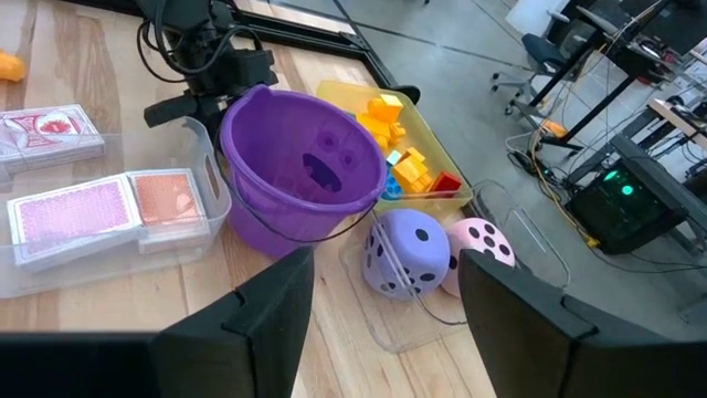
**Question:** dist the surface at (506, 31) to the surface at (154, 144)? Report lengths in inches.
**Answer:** 231.8

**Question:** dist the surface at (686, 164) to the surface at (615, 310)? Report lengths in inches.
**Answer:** 79.1

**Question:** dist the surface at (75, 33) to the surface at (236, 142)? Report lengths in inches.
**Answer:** 14.6

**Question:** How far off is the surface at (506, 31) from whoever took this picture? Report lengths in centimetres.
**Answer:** 521.4

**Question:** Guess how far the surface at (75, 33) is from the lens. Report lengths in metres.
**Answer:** 0.509

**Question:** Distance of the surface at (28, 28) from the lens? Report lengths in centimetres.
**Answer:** 47.9

